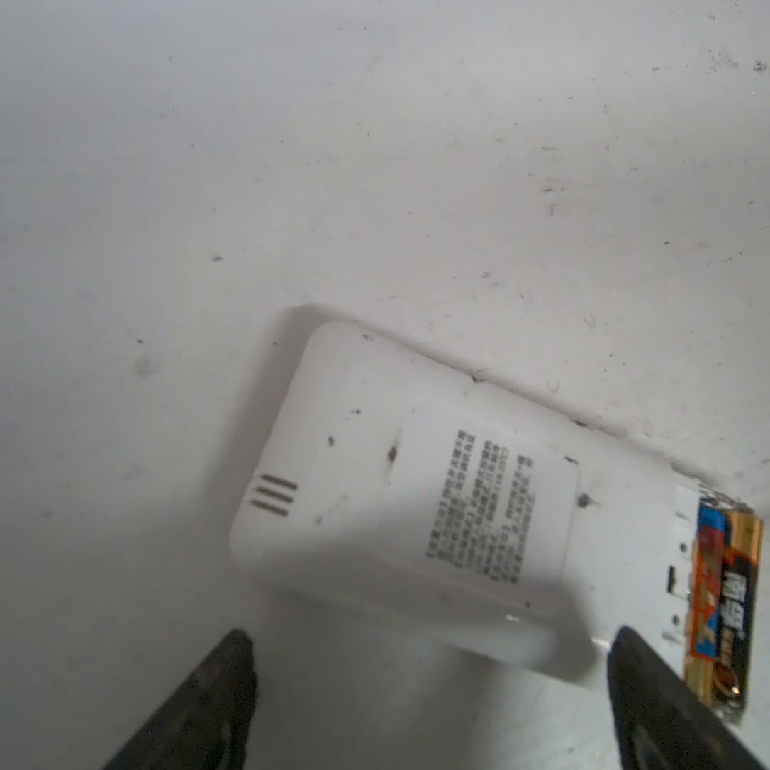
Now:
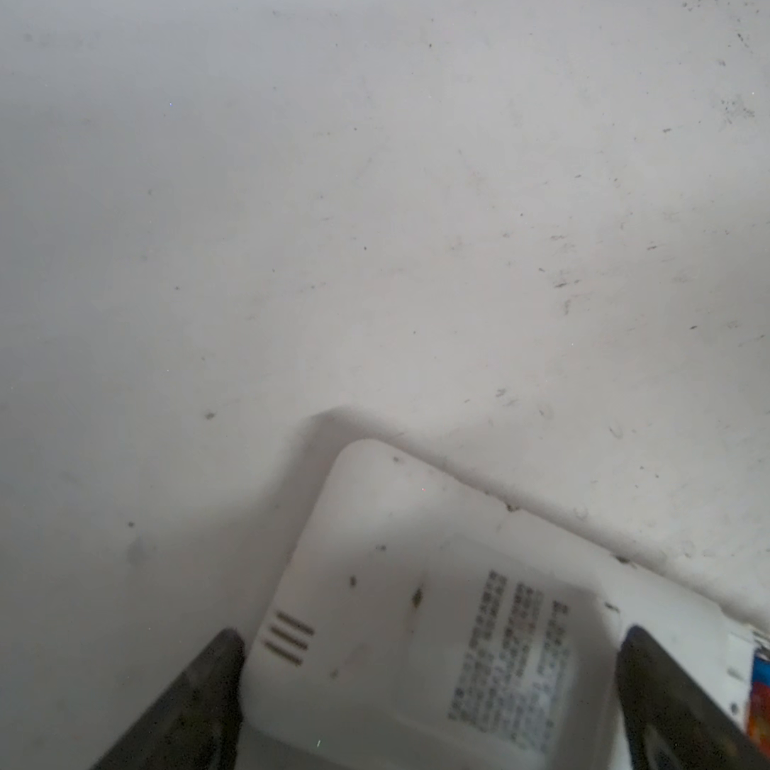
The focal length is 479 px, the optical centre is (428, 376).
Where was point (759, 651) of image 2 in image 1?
[705, 500]
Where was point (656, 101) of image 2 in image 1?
[648, 42]
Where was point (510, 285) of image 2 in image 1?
[500, 183]
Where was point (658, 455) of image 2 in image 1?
[626, 346]
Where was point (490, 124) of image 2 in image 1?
[491, 41]
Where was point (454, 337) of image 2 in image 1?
[446, 222]
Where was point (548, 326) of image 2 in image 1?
[533, 223]
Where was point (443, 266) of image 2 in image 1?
[439, 160]
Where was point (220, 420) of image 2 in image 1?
[224, 267]
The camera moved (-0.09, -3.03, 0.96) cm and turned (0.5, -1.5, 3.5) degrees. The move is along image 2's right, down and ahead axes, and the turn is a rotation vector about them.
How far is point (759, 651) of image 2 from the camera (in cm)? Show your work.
Same point in image 1: (705, 500)
Lens distortion: small, but non-square pixels can throw off triangulation
Estimated depth ≈ 10.6 cm
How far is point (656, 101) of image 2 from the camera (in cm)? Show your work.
Same point in image 1: (648, 42)
Lens distortion: small, but non-square pixels can throw off triangulation
Estimated depth ≈ 17.1 cm
